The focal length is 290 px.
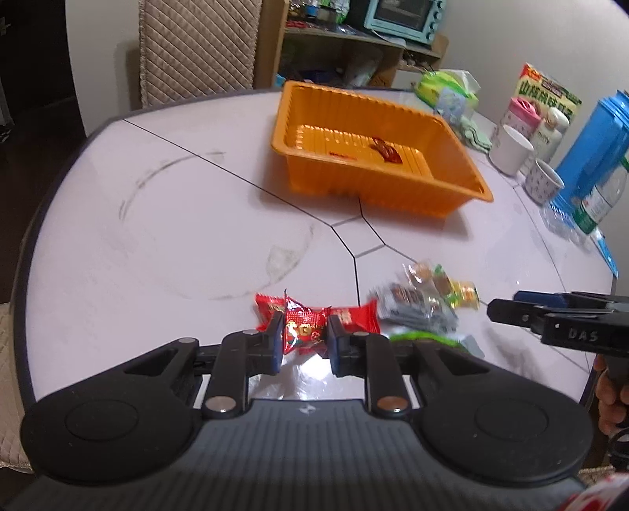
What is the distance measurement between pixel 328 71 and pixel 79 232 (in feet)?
4.558

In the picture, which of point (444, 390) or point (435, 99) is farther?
point (435, 99)

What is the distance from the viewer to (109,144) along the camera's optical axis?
344 mm

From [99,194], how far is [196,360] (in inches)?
12.17

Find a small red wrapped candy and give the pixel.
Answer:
[304,324]

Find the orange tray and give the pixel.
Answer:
(451,185)

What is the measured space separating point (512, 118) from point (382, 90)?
0.332m

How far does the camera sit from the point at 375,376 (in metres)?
0.072

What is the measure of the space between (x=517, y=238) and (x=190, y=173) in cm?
49.2

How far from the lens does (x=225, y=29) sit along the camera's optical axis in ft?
2.589

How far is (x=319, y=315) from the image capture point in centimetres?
14.8

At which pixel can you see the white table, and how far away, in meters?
[177,236], 0.274 meters

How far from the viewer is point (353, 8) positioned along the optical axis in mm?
941

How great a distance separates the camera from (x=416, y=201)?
340 millimetres

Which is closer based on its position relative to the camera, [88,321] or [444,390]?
[444,390]

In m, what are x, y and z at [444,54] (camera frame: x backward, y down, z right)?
(-1.120, -0.977, 0.690)

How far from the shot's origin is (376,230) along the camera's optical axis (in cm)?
32.9

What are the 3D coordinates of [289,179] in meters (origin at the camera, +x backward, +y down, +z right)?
(-0.352, -0.084, -0.021)

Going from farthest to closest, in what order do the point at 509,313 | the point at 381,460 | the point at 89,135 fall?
the point at 89,135 → the point at 509,313 → the point at 381,460

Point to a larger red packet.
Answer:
(353, 317)

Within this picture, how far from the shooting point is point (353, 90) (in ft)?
1.958
